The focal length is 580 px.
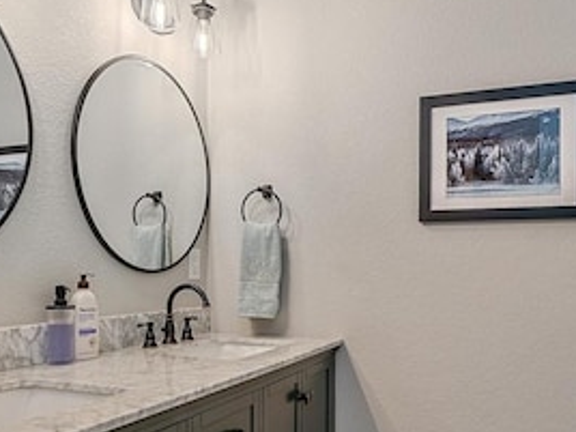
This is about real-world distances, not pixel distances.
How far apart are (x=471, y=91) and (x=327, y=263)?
79cm

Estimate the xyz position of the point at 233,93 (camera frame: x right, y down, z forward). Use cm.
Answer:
(-22, -49, 245)

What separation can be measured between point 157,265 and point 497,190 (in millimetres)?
1230

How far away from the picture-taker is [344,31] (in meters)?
2.25

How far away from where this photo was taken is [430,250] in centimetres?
202

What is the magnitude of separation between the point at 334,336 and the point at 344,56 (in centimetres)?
105

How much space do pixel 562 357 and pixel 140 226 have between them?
149cm

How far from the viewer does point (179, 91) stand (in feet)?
7.67

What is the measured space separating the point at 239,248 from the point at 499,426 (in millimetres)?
1185

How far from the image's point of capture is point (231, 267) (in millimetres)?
2380

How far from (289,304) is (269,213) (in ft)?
1.20

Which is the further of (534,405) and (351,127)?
(351,127)

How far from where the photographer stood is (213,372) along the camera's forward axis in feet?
4.85

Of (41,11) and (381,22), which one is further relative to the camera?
(381,22)

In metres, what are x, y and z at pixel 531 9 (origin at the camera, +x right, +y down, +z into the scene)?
(0.81, -0.67, 1.96)

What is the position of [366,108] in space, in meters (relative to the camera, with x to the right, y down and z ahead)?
(0.30, -0.38, 2.18)

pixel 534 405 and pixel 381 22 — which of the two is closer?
pixel 534 405

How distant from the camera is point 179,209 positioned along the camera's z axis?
7.44 ft

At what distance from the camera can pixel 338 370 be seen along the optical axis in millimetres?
2130

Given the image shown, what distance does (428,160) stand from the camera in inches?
80.3

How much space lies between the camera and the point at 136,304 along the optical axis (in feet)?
6.68
